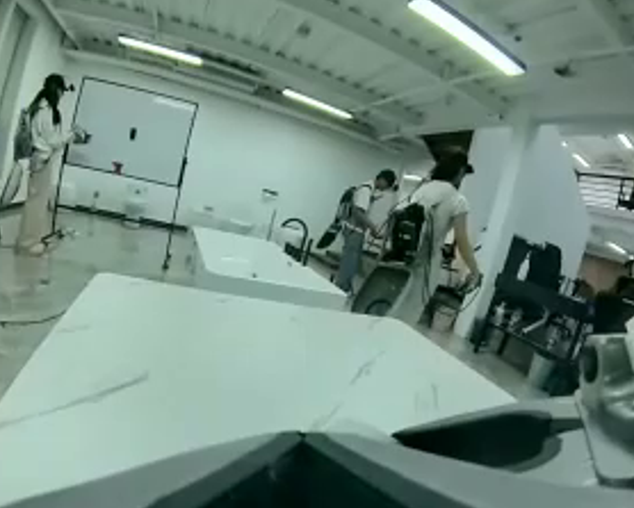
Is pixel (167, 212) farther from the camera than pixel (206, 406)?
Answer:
yes
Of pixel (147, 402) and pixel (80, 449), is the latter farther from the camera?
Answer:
no
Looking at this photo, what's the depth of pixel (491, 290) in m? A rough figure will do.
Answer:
about 3.7m
